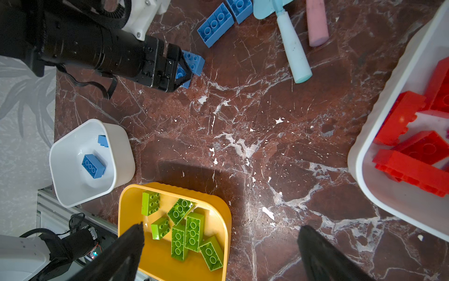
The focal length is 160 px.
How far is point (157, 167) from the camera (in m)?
0.38
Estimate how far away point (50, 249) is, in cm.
34.9
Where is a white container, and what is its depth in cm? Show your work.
Location: (77, 187)
Edges: (77, 127), (102, 195)
Size in pixels = √((102 − 77)² + (195 − 127)²) = 72 px
Real size ≈ 19.2 cm
Distance from the camera = focal length × real size / size in pixels = 160 × 19.2 / 72 = 42.7 cm
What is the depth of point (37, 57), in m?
0.15
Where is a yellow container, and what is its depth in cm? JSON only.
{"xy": [158, 264], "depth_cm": 32.8}
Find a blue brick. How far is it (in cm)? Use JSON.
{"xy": [220, 21], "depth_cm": 28.9}
